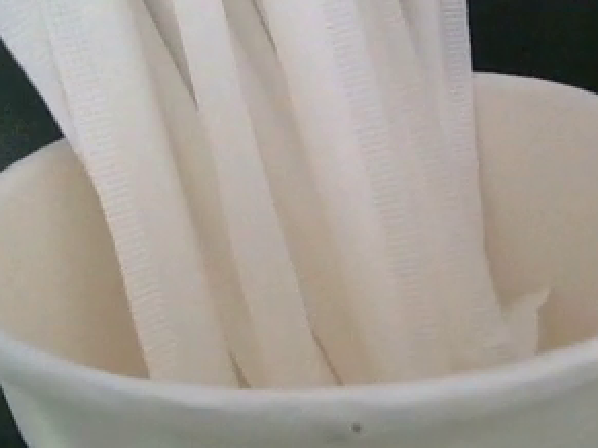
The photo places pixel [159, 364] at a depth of 10.0 centimetres.
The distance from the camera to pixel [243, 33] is 9.8 centimetres.
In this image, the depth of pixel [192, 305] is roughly 10.0 centimetres.
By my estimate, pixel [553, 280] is 10.7 centimetres from the camera.
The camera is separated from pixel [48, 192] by 9.7 centimetres.
